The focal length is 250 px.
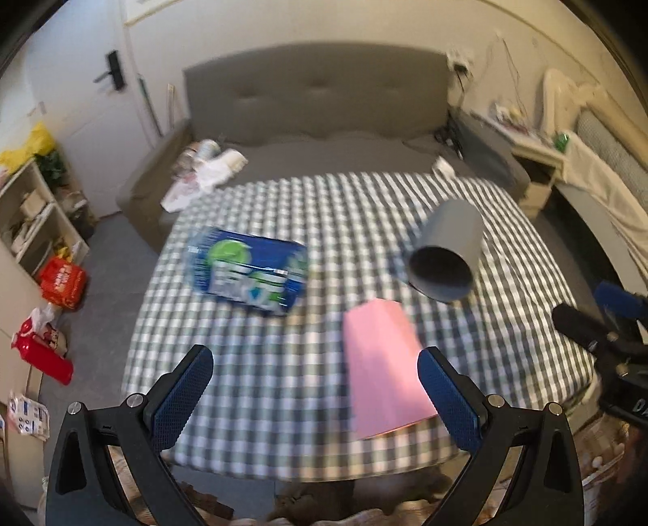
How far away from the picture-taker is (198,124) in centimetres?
88.4

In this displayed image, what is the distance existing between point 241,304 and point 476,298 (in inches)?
9.72

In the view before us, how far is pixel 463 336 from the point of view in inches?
8.08

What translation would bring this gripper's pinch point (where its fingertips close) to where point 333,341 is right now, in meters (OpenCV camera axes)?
(0.017, 0.024, 0.088)

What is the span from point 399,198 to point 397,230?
0.225 feet

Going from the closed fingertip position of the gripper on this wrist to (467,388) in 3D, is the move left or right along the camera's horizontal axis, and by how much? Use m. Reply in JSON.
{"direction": "right", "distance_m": 0.055}

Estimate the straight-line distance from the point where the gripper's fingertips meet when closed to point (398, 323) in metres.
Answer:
0.071

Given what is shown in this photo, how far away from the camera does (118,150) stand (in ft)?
3.279

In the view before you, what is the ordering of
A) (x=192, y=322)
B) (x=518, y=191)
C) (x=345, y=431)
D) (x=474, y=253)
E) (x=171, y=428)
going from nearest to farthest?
(x=171, y=428) < (x=345, y=431) < (x=474, y=253) < (x=192, y=322) < (x=518, y=191)

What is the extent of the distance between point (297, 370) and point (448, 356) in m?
0.138

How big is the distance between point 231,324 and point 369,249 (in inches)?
6.78

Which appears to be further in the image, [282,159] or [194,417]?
[282,159]

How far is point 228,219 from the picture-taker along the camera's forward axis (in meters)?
0.333

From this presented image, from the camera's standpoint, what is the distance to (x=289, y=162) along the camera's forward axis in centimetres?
83.2

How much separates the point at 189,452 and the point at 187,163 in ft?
3.310

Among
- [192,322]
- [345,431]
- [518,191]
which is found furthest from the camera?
[518,191]

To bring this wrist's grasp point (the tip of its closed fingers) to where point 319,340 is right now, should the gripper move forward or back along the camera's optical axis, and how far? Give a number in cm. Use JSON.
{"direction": "forward", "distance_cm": 8.9}

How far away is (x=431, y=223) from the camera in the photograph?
0.222m

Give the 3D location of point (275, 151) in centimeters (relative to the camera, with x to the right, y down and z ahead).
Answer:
(-15.6, -49.6, 89.6)

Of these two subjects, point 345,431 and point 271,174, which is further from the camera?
point 271,174

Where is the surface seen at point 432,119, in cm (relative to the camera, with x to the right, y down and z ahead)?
(52.5, -70.3, 85.7)

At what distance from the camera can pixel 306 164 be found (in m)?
0.814

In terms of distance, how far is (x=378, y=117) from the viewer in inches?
34.69

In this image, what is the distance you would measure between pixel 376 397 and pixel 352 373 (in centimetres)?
2.8

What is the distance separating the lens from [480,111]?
88.9cm

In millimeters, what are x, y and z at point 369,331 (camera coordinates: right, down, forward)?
(38, 39, 168)

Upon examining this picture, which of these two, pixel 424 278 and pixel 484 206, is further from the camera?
pixel 484 206
